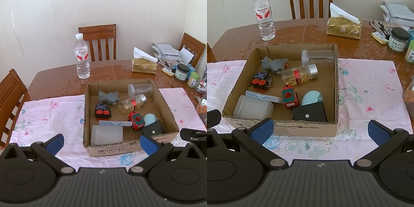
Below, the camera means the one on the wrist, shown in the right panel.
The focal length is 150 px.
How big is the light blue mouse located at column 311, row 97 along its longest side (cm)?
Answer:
4.8
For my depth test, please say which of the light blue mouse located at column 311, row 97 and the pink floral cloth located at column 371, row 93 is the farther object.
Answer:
pink floral cloth
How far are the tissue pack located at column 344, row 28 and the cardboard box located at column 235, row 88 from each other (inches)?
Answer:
16.7
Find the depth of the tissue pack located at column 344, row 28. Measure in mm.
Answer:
519
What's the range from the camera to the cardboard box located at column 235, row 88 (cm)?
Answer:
32.1
